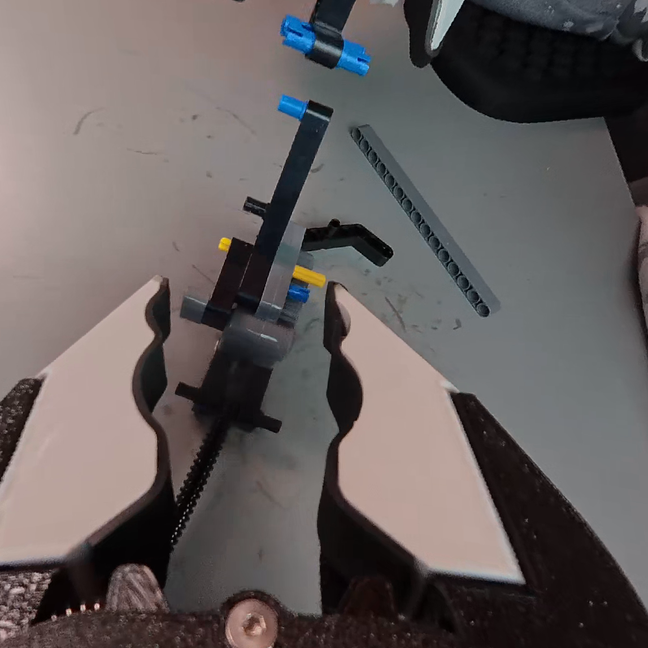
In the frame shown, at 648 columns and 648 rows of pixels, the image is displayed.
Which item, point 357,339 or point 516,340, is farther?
point 516,340

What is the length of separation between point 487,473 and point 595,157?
1.020 ft

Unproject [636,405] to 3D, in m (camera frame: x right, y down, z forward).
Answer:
(0.147, 0.041, 0.250)

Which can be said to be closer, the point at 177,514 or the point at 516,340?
the point at 177,514

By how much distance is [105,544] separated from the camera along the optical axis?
2.35 inches

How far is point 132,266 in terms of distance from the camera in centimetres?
17.8

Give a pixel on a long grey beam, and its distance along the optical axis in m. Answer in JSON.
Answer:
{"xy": [424, 220], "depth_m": 0.242}

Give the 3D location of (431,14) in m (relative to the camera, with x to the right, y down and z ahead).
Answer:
(0.026, -0.079, 0.125)

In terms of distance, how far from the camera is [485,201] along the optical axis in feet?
0.895

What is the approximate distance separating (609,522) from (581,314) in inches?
3.99

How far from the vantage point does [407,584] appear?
6.7 centimetres

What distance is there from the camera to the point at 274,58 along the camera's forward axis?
0.851ft

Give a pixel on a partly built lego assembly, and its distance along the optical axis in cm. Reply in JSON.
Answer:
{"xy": [259, 296], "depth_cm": 14.3}

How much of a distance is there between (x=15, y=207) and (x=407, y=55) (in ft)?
0.826

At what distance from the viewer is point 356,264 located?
0.222 meters

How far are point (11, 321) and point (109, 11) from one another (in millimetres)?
183

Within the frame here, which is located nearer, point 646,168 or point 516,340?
point 516,340

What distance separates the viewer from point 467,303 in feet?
0.779

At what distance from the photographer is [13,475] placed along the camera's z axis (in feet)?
0.214
